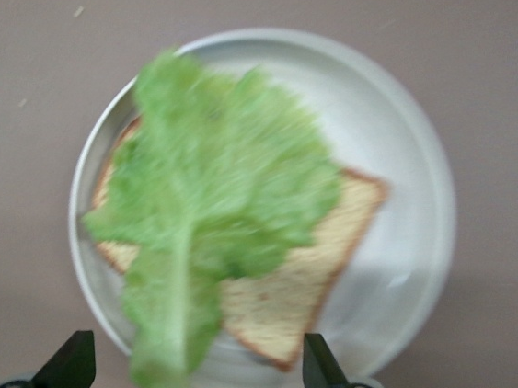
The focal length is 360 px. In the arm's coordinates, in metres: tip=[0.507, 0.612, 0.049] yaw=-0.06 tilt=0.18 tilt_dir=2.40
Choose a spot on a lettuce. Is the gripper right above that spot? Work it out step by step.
Lettuce: pixel (224, 182)
Spot straight below the gripper: (209, 327)
Gap right in the image: about 0.011 m
Gap up in the image: about 0.074 m
Image right, in the arm's axes = (cos(yaw), sin(yaw)) = (cos(-0.06), sin(-0.06)) = (0.998, -0.060)
Image up, in the arm's axes = (-sin(yaw), cos(yaw)) = (0.060, 0.998)
Move = gap right * image right + gap up * image up = 0.011 * (0.998, -0.060) + 0.074 * (0.060, 0.998) = (0.015, 0.073) m
Target = tip + move = (0.507, 0.612) + (0.015, 0.073) = (0.522, 0.685) m
Distance to move = sqrt(0.015^2 + 0.073^2) = 0.075 m
Lined up (within 0.02 m)? 0.075 >= 0.02, so no
